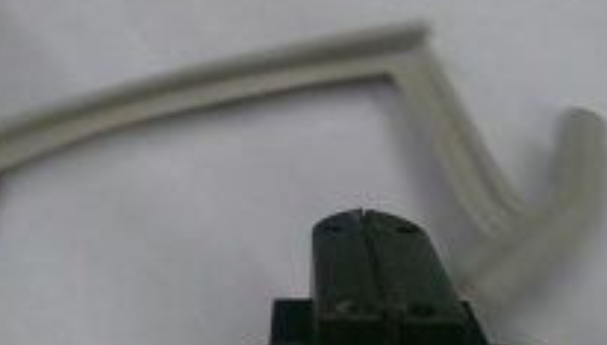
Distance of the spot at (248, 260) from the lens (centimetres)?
13.8 cm
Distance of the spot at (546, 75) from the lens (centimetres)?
16.3 cm
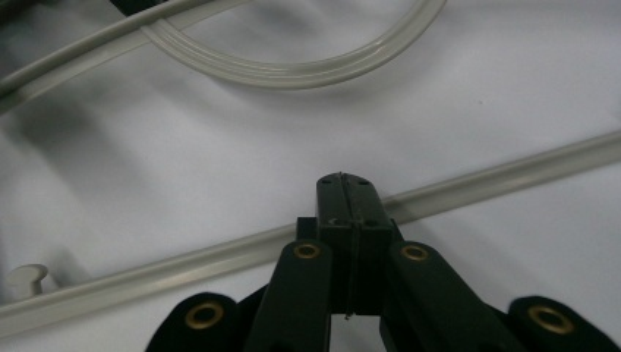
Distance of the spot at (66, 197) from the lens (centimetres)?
12.3 cm
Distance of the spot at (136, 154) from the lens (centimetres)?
12.8 cm
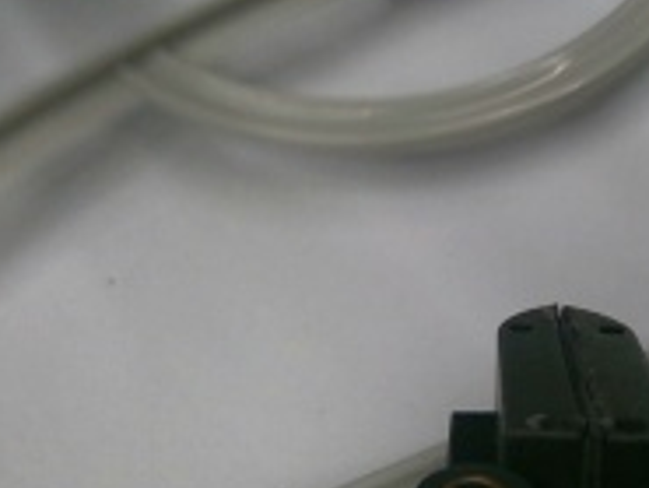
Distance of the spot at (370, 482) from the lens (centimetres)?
11.2 cm
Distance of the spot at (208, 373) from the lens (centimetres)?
13.1 cm
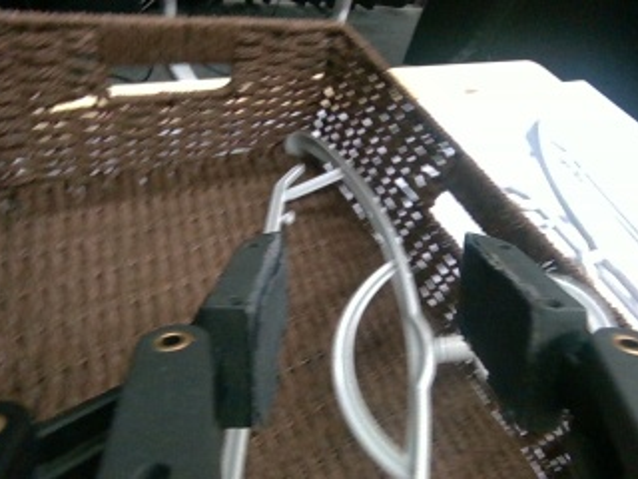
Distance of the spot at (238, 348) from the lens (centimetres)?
7.1 cm
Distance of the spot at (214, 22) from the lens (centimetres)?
27.3 cm
